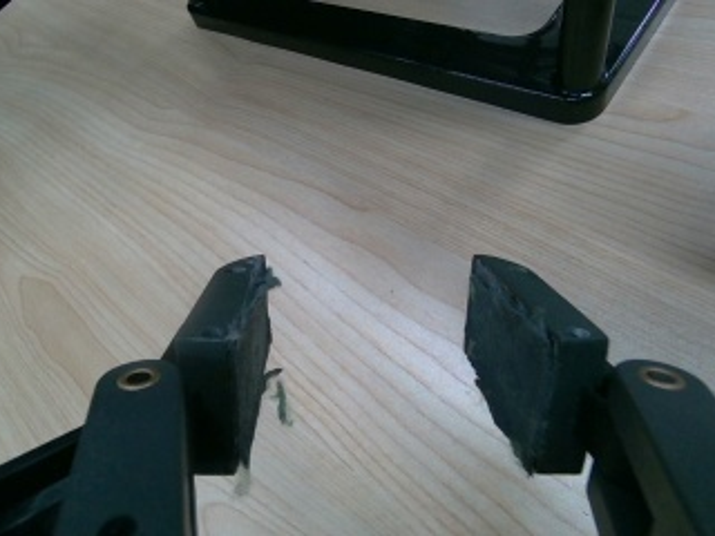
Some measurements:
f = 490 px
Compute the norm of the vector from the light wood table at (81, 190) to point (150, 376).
0.254 m.
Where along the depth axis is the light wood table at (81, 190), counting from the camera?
0.276 m.
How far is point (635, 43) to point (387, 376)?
0.166 m.
